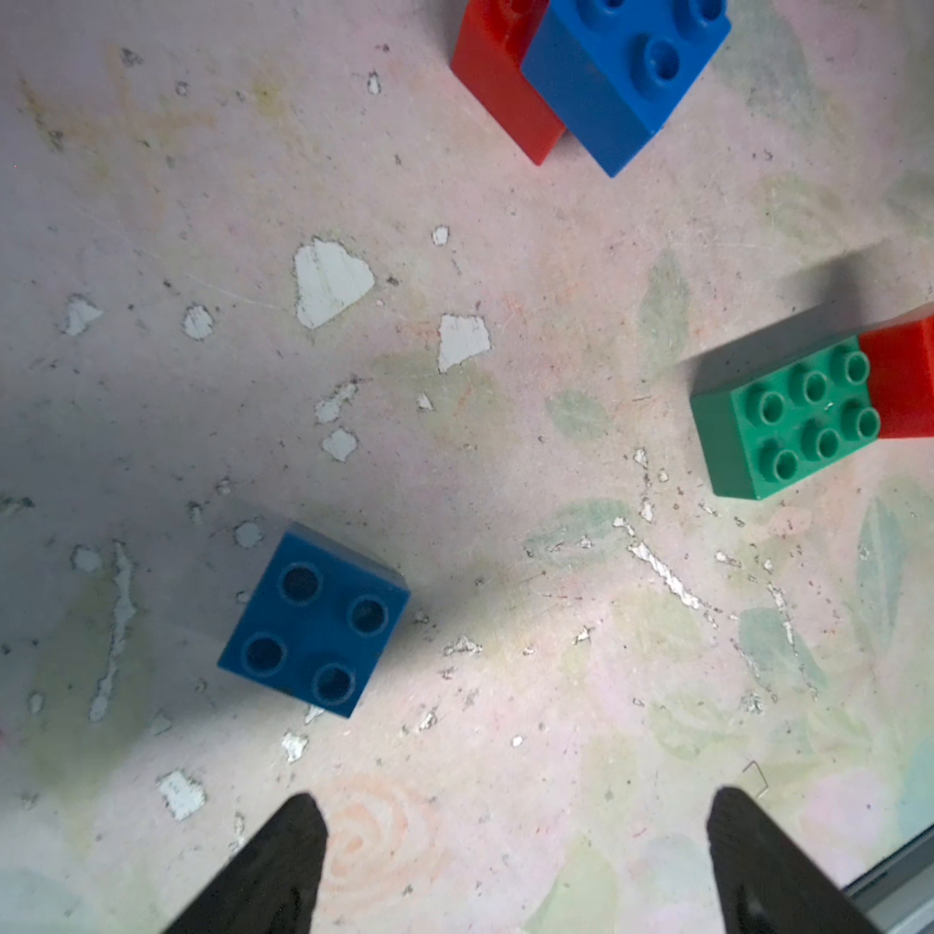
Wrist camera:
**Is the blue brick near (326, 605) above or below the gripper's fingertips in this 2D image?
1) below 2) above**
2

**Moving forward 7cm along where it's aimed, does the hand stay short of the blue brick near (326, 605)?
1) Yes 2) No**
2

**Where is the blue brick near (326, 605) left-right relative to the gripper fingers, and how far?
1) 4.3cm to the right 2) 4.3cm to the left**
2

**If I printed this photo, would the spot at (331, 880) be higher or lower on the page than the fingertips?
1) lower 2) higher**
1

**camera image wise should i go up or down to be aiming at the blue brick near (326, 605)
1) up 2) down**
1

